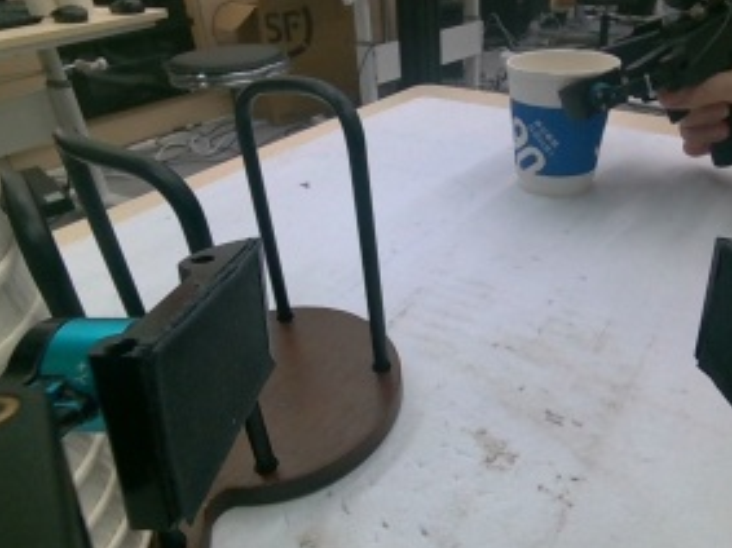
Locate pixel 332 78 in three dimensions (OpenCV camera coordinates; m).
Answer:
(-0.147, -0.897, 2.596)

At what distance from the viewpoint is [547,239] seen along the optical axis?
1.160ft

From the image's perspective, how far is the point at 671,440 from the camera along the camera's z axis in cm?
21.2

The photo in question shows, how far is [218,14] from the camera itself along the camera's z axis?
2.605 metres

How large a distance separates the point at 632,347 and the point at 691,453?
6.4cm

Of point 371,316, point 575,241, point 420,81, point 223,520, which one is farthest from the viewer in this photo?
point 420,81

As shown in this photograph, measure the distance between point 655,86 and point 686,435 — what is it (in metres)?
0.231

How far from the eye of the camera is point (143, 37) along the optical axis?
2.475m

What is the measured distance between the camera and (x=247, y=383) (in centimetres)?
9.8

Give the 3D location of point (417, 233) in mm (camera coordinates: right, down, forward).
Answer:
(35, -27, 374)

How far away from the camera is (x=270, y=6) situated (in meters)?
2.406

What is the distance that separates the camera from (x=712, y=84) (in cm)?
33.7

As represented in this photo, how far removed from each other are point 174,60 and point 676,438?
5.282ft

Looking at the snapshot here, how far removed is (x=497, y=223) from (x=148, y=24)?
1.442m

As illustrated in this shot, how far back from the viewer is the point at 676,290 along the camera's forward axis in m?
0.294

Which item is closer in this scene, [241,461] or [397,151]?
[241,461]

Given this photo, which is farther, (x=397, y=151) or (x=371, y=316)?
(x=397, y=151)

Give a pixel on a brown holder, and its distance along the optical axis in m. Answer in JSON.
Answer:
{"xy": [314, 381], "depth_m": 0.250}
